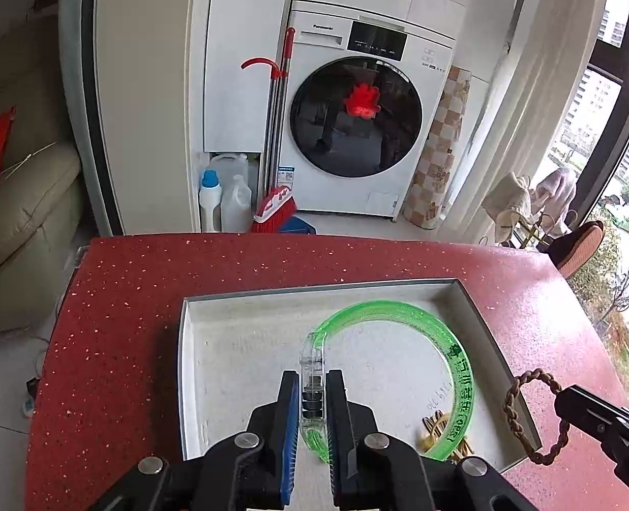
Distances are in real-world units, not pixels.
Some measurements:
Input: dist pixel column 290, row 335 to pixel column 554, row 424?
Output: Roughly 32.4 centimetres in a straight line.
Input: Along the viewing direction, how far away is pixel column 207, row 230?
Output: About 112.2 centimetres from the camera.
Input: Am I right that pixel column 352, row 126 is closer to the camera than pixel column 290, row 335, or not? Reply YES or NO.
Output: NO
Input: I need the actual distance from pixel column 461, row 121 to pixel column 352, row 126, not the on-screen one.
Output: About 51.6 centimetres apart.
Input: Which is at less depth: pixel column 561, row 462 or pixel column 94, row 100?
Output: It's pixel column 561, row 462.
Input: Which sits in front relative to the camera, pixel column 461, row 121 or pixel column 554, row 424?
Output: It's pixel column 554, row 424.
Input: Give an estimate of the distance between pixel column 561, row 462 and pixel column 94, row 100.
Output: Roughly 117.6 centimetres in a straight line.
